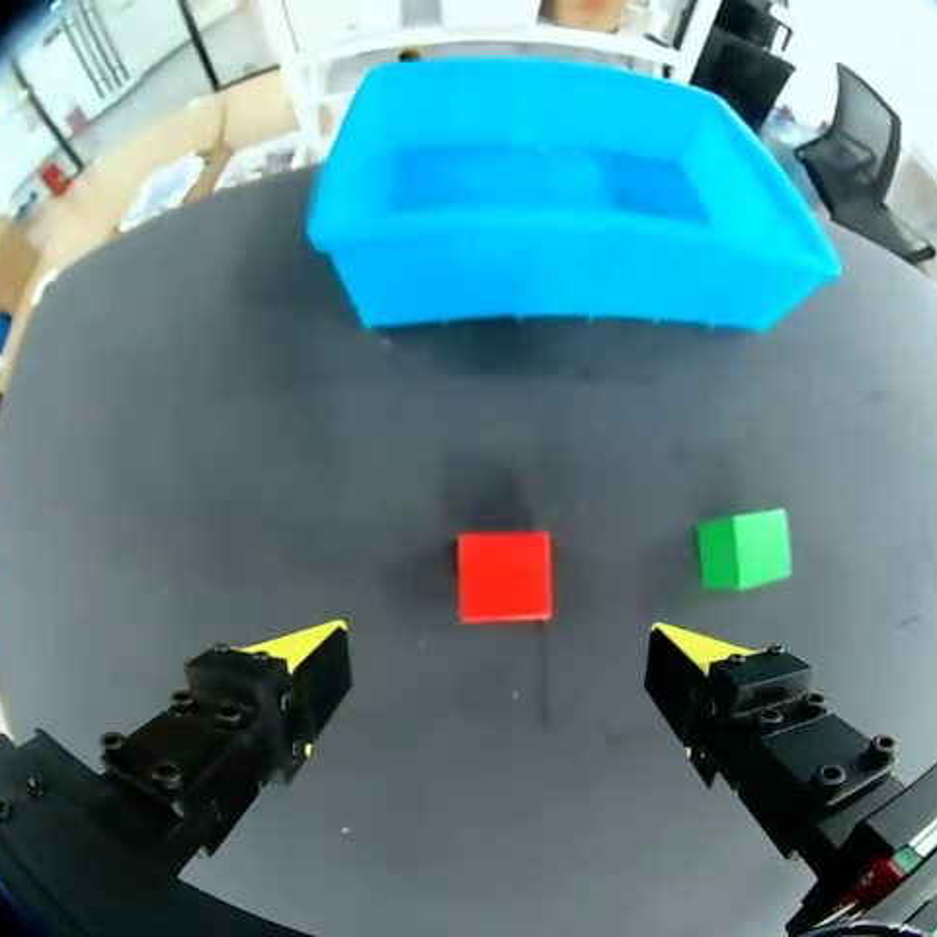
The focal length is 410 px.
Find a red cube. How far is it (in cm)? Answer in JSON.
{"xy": [504, 574], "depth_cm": 13.4}
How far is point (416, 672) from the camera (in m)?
0.151
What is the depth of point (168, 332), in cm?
17.4
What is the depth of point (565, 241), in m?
0.130
